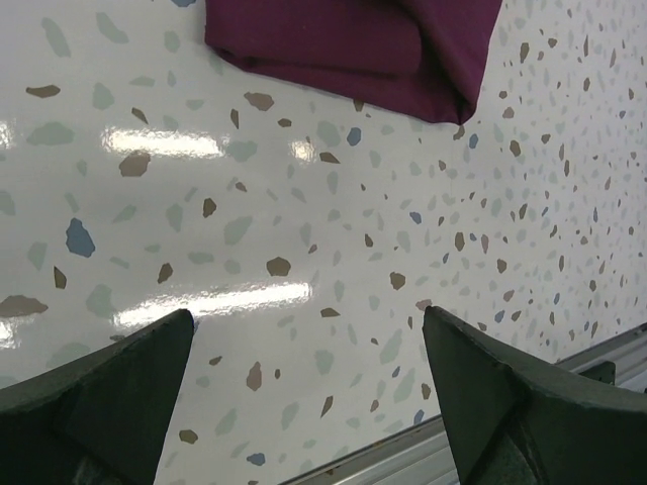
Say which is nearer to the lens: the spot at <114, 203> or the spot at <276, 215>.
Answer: Of the spot at <114, 203> and the spot at <276, 215>, nearest the camera position is the spot at <114, 203>.
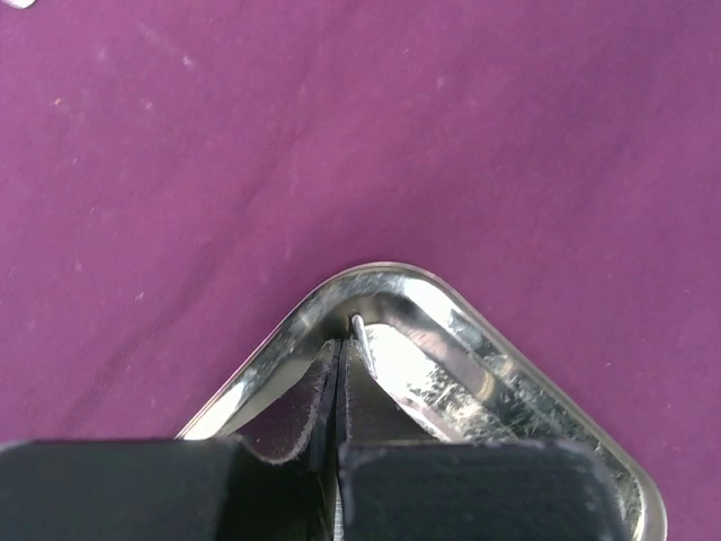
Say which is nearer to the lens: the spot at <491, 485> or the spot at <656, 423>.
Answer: Of the spot at <491, 485> and the spot at <656, 423>, nearest the camera position is the spot at <491, 485>.
